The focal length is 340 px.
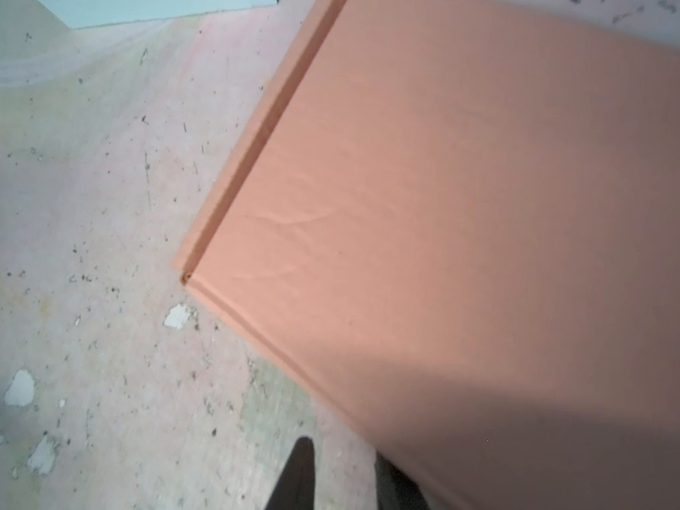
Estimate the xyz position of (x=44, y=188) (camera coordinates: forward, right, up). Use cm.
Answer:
(19.4, -16.9, 3.6)

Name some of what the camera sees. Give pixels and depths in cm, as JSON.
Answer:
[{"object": "salmon-pink paper box", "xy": [500, 206], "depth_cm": 8.7}]

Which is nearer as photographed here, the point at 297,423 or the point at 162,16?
the point at 297,423

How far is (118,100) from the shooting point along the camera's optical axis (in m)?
0.188

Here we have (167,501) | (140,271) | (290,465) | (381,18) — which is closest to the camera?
(290,465)

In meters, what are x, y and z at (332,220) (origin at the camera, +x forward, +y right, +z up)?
(0.092, -0.002, 0.008)

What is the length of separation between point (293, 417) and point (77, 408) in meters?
0.112

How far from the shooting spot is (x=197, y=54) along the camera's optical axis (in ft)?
0.574

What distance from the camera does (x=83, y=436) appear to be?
0.506 feet

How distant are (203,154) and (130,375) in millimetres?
101

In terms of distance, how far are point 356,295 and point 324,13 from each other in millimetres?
85

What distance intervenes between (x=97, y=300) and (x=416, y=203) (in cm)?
16.3

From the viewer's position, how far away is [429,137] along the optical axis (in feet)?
0.306

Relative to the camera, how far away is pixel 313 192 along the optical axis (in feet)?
0.315

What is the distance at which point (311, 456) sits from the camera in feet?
0.284

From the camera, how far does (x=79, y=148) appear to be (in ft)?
0.627

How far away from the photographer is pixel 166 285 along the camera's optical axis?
155 millimetres

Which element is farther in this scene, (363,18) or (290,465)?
(363,18)
